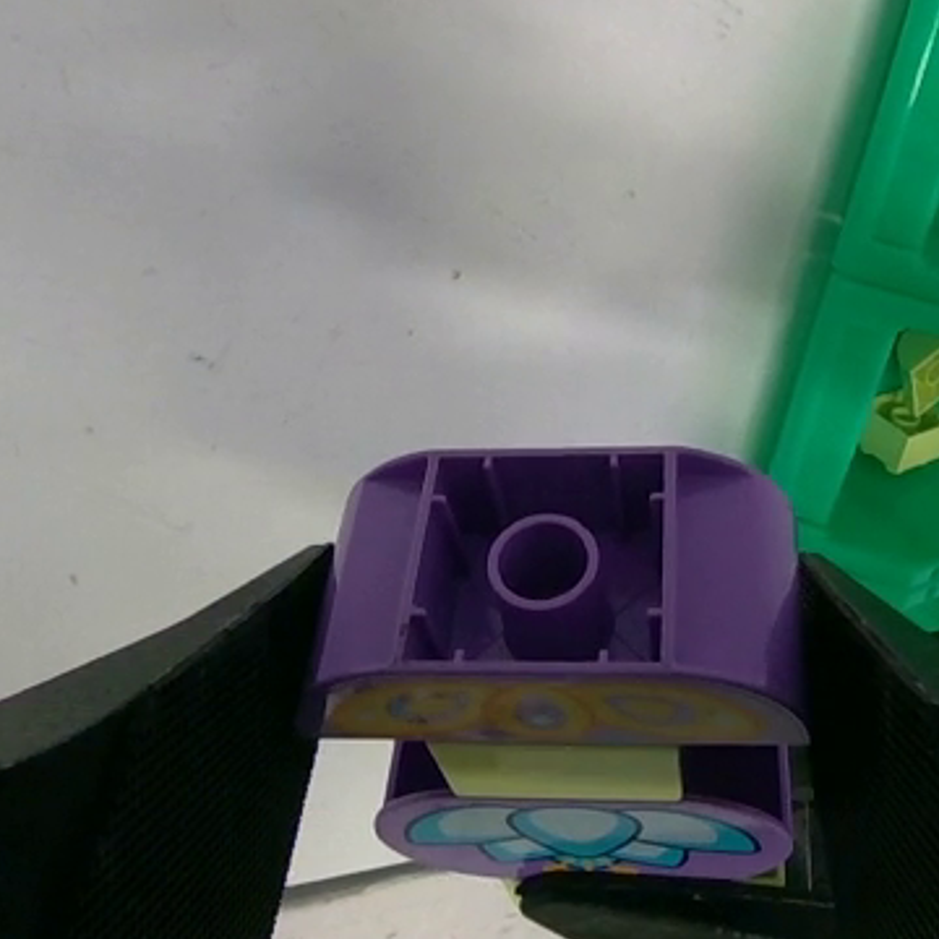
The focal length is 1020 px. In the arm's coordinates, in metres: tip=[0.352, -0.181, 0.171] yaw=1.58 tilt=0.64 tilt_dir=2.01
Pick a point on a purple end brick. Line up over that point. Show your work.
Purple end brick: at (520, 596)
Where the gripper would land: (561, 560)
Error right in the image ≈ -0.012 m
Error up in the image ≈ 0.009 m (measured in the arm's xy plane; from this camera angle, the point appears below the landing spot)
Image right, in the arm's axes = (cos(yaw), sin(yaw)) = (cos(1.58), sin(1.58)) = (-0.009, 1.000)
Image up, in the arm's axes = (-sin(yaw), cos(yaw)) = (-1.000, -0.009)
Move = error right * image right + error up * image up = -0.012 * (-0.009, 1.000) + 0.009 * (-1.000, -0.009) = (-0.009, -0.012) m
Target = tip + move = (0.352, -0.181) + (-0.009, -0.012) = (0.343, -0.193) m
Length of the move = sqrt((-0.009)^2 + (-0.012)^2) = 0.015 m
Lined up to begin with (within 0.02 m)? 0.015 < 0.02, so yes
